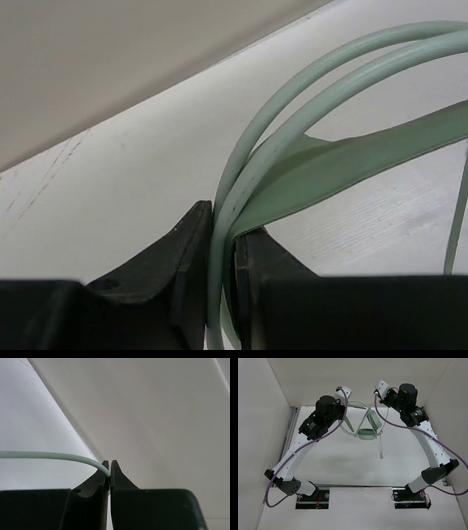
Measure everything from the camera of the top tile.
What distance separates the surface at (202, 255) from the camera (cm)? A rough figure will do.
11 centimeters

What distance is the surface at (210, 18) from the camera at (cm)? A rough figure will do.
61 centimeters

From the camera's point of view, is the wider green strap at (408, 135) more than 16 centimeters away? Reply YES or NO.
NO

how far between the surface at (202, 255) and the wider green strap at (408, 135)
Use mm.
70 millimeters

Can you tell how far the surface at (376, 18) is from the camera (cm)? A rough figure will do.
64 centimeters

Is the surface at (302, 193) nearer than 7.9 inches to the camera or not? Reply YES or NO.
YES

